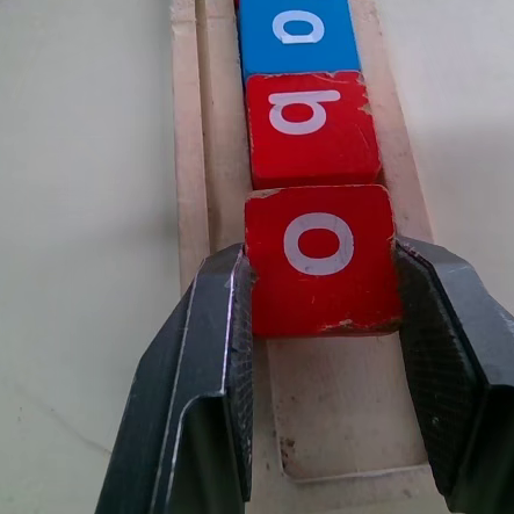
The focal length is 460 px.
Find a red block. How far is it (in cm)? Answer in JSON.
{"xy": [318, 241], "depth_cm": 9.4}
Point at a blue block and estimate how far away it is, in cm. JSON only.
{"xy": [291, 14], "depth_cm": 12.1}
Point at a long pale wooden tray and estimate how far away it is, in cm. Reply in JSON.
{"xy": [335, 426], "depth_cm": 9.4}
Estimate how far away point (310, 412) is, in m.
0.095
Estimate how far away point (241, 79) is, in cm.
12.1
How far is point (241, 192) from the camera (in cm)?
11.2
